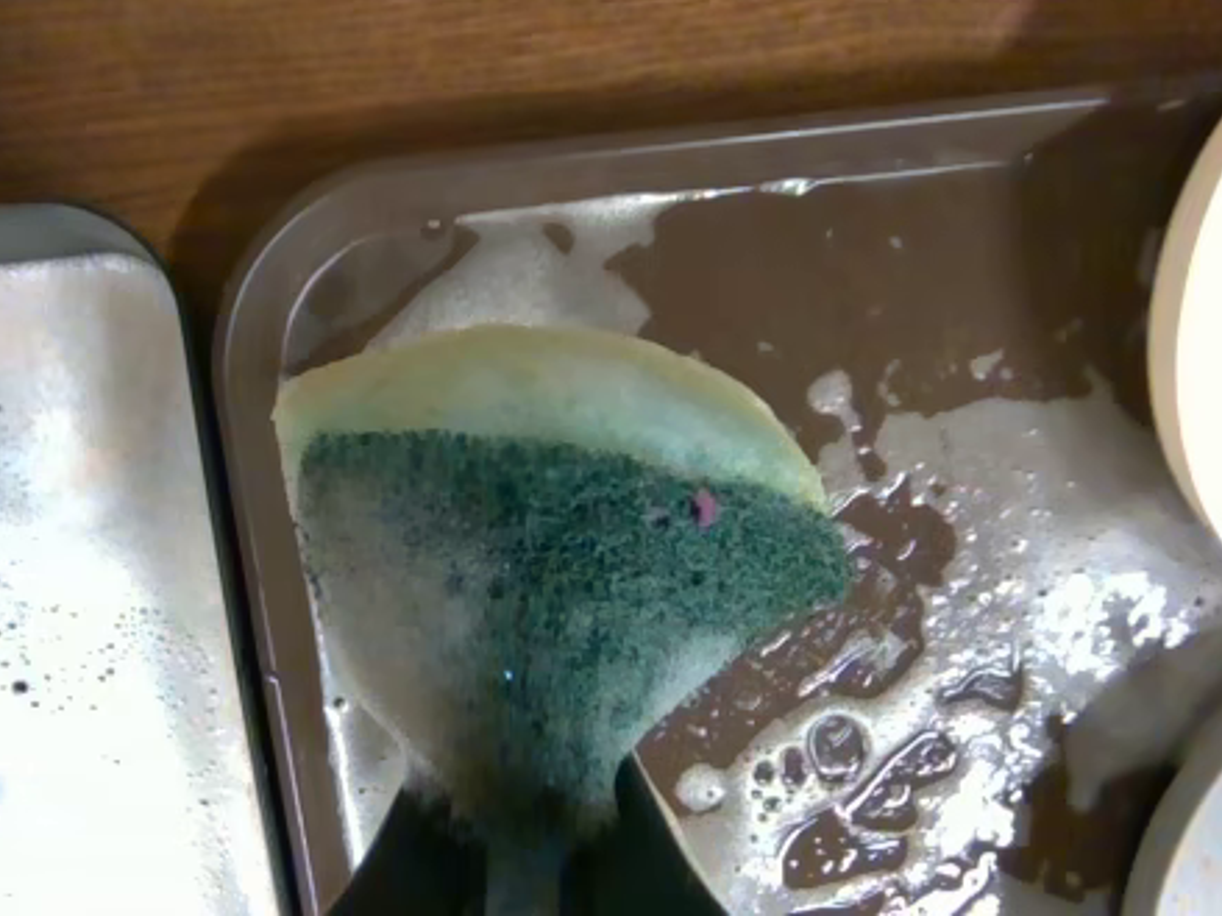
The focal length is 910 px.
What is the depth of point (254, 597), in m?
0.218
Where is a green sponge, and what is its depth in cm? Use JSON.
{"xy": [566, 530], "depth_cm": 7.6}
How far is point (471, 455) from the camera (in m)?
0.078
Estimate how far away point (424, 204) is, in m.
0.221
